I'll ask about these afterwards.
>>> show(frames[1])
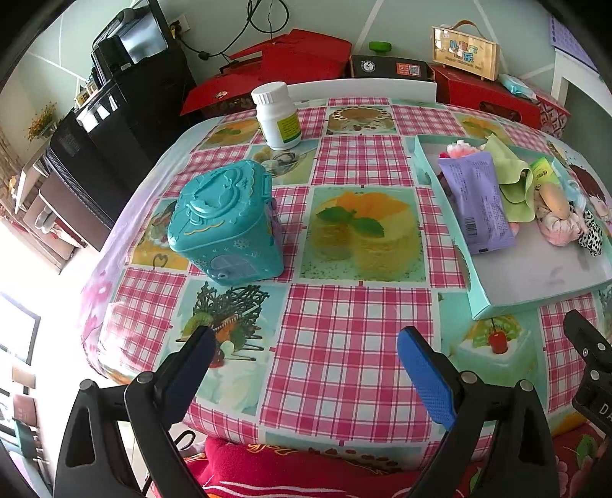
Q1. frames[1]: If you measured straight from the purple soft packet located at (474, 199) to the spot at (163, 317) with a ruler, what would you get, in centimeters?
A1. Roughly 33.6 cm.

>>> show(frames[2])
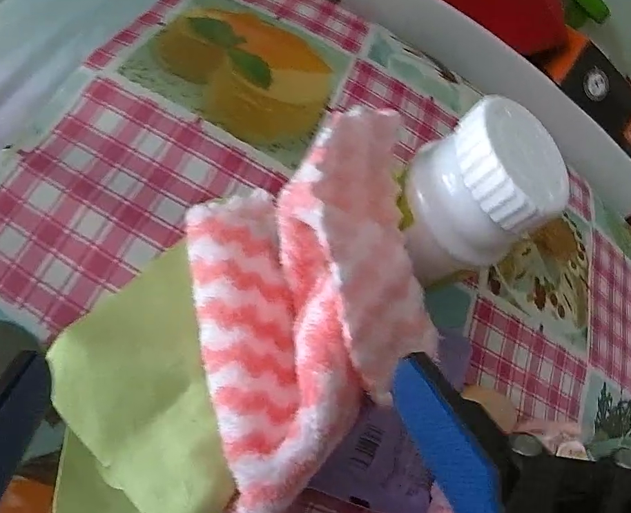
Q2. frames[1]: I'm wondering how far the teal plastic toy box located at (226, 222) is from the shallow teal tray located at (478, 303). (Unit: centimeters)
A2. Roughly 19.2 cm.

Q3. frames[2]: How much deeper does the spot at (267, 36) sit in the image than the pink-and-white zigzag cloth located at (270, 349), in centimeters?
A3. Roughly 10.0 cm.

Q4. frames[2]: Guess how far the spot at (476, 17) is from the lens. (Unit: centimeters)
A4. Roughly 32.5 cm.

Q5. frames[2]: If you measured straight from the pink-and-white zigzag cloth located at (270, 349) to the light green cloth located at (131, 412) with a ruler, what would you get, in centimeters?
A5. Roughly 5.8 cm.

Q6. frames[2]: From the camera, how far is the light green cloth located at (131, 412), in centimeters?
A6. Roughly 14.3 cm.

